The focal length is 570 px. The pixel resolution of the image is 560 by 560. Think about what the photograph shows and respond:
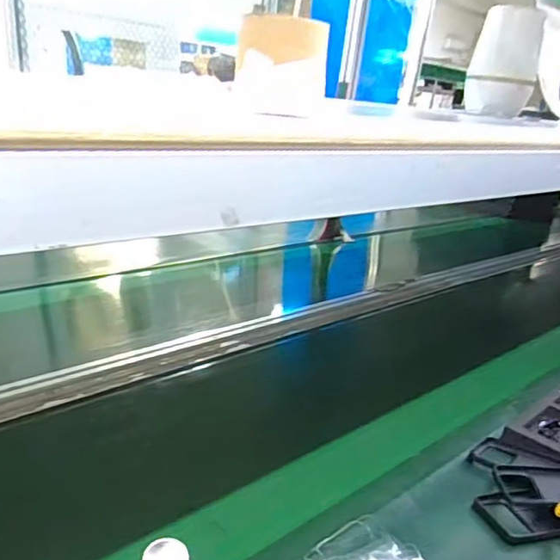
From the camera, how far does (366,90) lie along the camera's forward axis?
2.606 metres

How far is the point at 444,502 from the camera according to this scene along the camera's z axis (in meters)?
0.670

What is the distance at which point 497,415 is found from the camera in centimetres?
92.7

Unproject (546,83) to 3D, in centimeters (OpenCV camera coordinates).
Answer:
(110.4, -74.9, 267.4)

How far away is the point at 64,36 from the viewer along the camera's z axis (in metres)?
2.303

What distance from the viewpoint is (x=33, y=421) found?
2.523ft

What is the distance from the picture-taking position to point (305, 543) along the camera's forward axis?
0.560 meters

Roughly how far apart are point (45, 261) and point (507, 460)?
1.369m

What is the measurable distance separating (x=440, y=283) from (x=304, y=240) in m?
0.507

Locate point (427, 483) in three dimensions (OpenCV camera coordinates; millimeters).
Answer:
(192, 272, 707)

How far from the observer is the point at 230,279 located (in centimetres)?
236.7

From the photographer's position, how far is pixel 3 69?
5.961ft

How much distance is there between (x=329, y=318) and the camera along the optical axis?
1.289 m

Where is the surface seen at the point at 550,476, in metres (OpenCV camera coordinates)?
(0.356, 0.264, 0.719)

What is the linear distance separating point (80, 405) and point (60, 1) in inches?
74.61

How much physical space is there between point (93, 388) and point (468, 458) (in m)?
0.569
